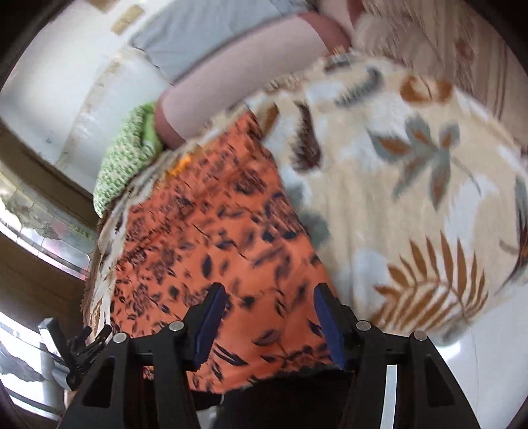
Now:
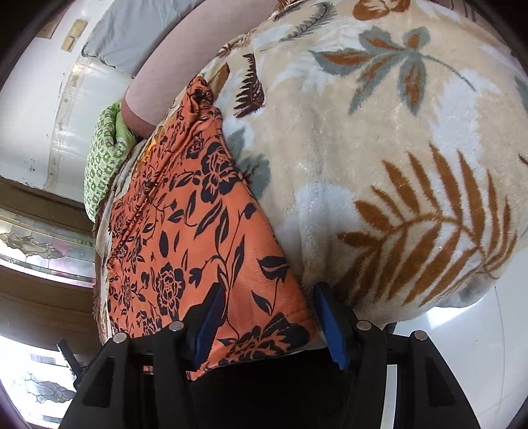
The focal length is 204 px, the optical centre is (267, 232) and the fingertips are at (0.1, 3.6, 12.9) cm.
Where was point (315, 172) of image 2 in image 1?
[367, 241]
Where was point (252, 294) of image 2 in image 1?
[307, 322]
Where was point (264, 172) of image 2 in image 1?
[321, 230]
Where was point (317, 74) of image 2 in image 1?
[371, 156]
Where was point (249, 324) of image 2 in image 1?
[300, 345]
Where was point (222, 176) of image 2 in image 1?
[288, 225]
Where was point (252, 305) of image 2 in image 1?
[306, 330]
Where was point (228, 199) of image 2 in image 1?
[293, 246]
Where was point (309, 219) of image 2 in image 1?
[359, 274]
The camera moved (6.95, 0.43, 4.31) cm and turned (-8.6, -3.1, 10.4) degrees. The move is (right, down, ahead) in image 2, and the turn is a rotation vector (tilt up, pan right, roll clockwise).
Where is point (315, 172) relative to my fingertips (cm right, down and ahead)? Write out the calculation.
Match in image 1: (367, 241)
Lens distortion: too large to triangulate
Depth by eye ≈ 12.4 cm
Right of the camera ≈ 3.1 cm
Down from the camera ≈ -3.9 cm
Offset = (right, down, depth) - fingertips = (3.1, -3.9, 12.4) - (0.1, 3.6, 12.9) = (3.0, -7.5, -0.5) cm
Between the fingers? no
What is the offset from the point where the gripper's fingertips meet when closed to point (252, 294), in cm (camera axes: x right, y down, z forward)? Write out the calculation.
Match in image 1: (307, 322)
Lens distortion: too large to triangulate
Depth by eye ≈ 13.2 cm
Right of the camera ≈ -1.0 cm
Down from the camera ≈ 4.2 cm
Offset = (right, down, depth) - fingertips = (-1.0, 4.2, 13.2) - (0.1, 3.6, 12.9) = (-1.1, 0.6, 0.3) cm
Between the fingers? yes
